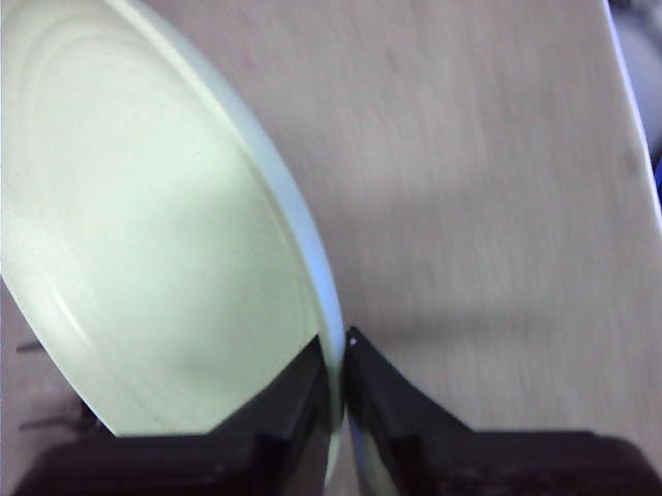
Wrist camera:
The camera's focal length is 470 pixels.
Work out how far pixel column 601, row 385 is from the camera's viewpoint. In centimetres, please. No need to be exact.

26 centimetres

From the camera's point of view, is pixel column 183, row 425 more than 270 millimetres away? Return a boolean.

False

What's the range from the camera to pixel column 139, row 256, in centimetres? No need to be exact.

16 centimetres

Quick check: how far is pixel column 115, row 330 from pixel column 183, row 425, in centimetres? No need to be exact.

5 centimetres

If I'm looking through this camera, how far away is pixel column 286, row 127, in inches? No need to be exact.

15 inches

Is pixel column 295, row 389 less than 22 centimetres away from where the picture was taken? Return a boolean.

True

